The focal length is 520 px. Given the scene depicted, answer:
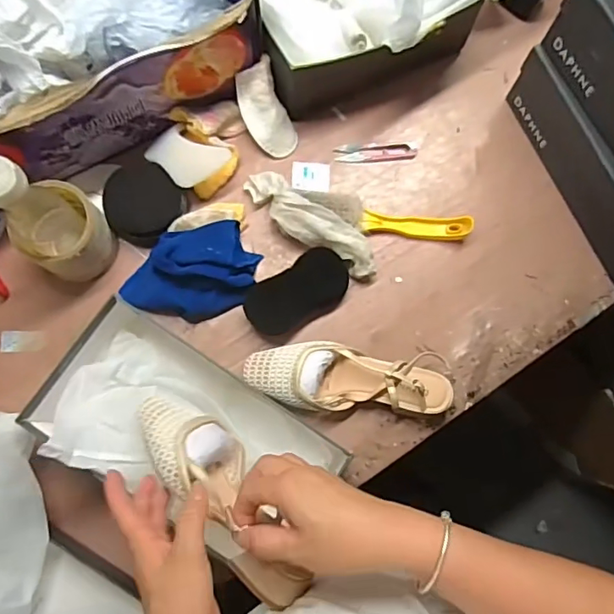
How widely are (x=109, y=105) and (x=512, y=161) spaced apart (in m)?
0.482

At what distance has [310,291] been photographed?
0.628 metres

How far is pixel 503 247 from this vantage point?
2.166ft

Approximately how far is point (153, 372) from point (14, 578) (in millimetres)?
244

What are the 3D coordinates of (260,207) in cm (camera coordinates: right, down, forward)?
(-5.5, -11.8, 65.5)

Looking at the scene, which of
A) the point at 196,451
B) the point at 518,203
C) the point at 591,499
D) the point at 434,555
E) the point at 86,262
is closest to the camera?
the point at 434,555

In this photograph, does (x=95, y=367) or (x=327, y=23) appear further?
(x=327, y=23)

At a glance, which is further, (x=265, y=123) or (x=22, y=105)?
(x=265, y=123)

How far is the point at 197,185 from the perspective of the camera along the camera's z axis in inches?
25.92

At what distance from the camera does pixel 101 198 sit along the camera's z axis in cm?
63.8

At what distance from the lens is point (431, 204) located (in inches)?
26.24

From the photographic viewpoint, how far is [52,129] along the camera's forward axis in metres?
0.568

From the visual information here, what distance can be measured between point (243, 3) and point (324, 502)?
0.491 metres

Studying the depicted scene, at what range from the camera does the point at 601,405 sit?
3.055 ft

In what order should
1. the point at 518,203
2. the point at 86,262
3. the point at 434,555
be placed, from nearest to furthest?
the point at 434,555
the point at 86,262
the point at 518,203

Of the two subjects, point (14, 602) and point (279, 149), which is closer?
point (14, 602)

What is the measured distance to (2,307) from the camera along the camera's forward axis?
0.639 meters

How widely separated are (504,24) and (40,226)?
0.637m

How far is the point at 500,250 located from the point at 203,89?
405 millimetres

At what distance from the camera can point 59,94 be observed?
53.6 cm

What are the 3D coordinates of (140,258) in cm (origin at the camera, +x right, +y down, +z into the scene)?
(-20.0, -5.5, 65.2)

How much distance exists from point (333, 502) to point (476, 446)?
1.090 meters

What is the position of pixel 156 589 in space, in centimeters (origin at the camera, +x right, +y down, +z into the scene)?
(-10.5, 19.7, 35.4)
